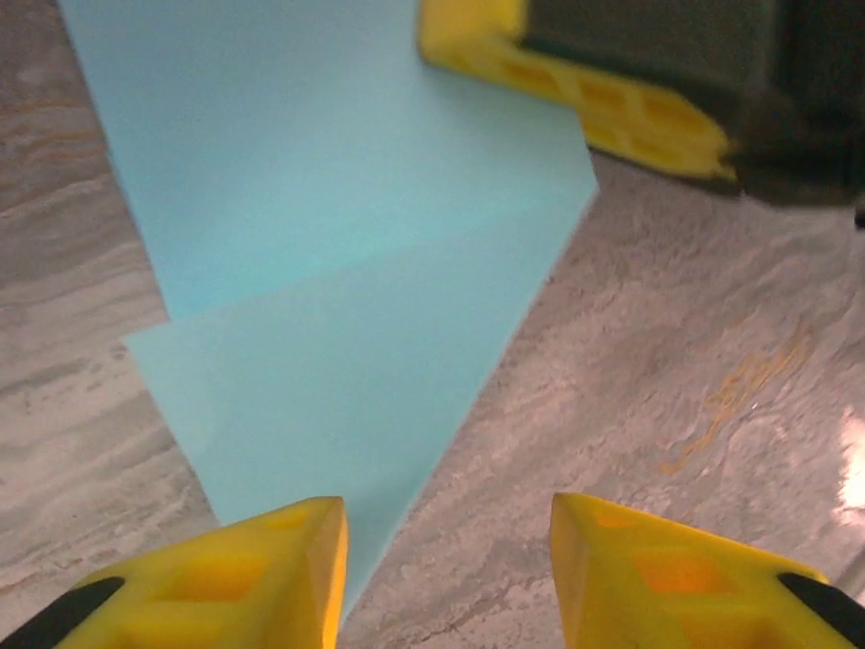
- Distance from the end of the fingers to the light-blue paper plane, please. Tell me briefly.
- It measures 7.2 centimeters.
